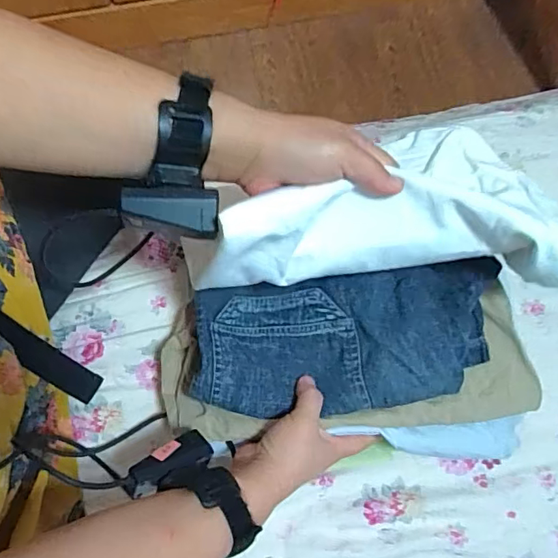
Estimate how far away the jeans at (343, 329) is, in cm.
44.8
